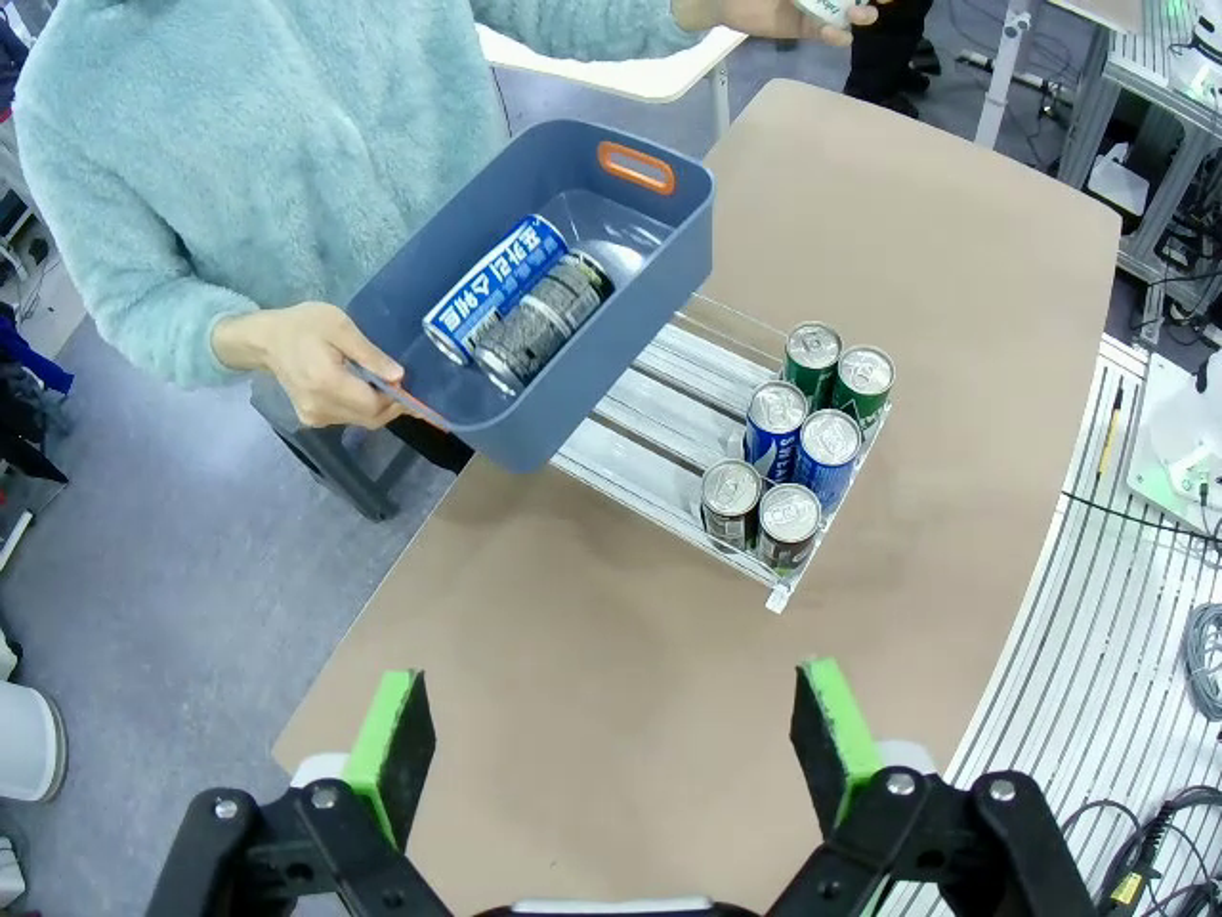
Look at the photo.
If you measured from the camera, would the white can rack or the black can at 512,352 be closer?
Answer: The black can
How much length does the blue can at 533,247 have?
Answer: 142 mm
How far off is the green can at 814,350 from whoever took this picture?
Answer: 592 mm
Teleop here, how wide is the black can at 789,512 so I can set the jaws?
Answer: 48 mm
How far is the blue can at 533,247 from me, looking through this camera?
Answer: 560 mm
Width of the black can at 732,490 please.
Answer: 45 mm
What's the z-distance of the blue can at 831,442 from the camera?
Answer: 552 mm
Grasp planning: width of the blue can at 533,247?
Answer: 47 mm
